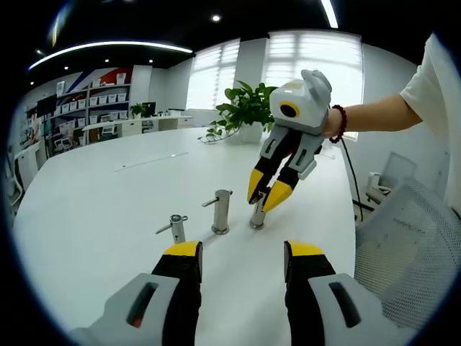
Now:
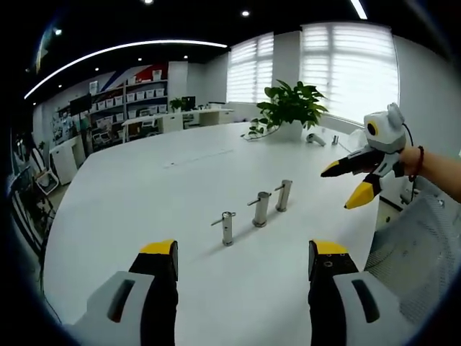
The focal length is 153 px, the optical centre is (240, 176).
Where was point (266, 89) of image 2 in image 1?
[226, 90]
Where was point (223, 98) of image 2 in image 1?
[183, 105]
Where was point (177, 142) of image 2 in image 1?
[132, 145]
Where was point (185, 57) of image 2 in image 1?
[150, 61]
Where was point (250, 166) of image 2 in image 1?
[207, 167]
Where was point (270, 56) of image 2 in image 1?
[234, 63]
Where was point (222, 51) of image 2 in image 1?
[186, 57]
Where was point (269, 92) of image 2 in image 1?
[229, 94]
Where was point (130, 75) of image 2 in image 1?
[96, 77]
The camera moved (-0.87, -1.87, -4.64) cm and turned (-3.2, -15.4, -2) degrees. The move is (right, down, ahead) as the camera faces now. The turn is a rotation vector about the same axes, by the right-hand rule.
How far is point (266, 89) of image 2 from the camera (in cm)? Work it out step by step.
In image 1: (226, 90)
Lens distortion: too large to triangulate
Estimated depth: about 80.2 cm
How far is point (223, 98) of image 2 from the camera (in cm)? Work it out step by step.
In image 1: (183, 105)
Lens distortion: too large to triangulate
Estimated depth: about 418.3 cm
